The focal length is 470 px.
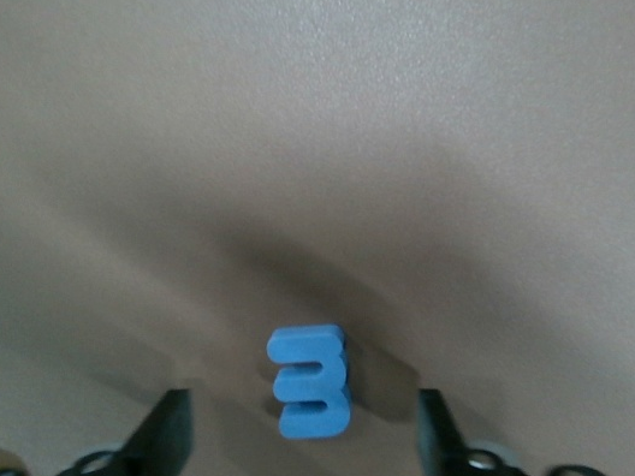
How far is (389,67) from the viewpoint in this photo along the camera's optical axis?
0.131m

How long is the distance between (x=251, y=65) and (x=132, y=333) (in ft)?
0.314

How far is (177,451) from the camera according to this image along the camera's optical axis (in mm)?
144

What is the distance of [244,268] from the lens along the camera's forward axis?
150 millimetres

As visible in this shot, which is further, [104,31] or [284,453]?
[284,453]

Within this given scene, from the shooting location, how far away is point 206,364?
15.9 cm

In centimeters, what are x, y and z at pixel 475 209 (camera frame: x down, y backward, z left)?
(-0.9, -13.8, -4.8)

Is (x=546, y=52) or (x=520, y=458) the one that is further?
(x=520, y=458)

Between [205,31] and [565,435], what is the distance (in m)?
0.172

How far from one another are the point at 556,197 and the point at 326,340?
0.082 m

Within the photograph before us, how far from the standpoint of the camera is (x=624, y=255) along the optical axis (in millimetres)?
137

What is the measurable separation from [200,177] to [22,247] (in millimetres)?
66

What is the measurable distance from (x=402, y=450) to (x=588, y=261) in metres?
0.087

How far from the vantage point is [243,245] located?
0.486ft

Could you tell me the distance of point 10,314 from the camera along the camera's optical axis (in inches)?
6.35

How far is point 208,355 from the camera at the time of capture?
6.22 inches

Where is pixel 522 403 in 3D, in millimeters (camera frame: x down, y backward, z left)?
(54, -151, -68)

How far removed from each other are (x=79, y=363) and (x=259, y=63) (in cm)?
11.8

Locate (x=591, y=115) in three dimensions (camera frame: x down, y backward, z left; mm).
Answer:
(-35, -129, -78)

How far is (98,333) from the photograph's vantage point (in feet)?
0.525

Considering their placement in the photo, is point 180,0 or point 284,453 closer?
point 180,0
